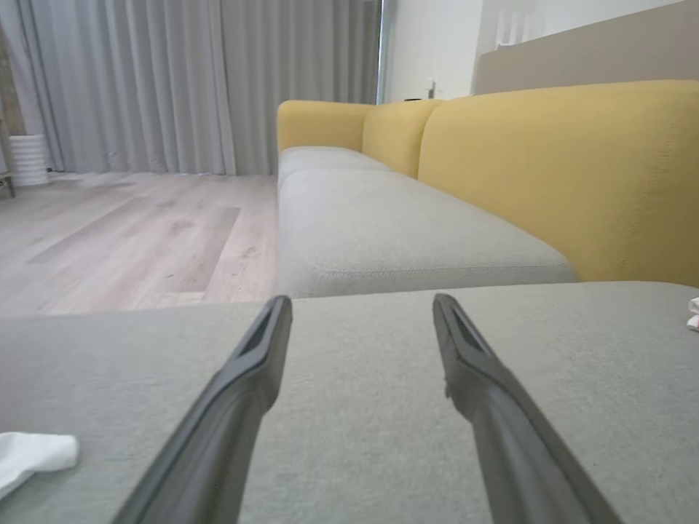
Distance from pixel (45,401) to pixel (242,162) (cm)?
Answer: 348.0 cm
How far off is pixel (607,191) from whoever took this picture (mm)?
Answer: 665 mm
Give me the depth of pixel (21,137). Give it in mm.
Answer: 2442 mm
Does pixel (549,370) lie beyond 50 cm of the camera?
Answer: No
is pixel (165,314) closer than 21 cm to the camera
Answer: No
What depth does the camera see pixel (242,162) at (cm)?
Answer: 345.8 cm
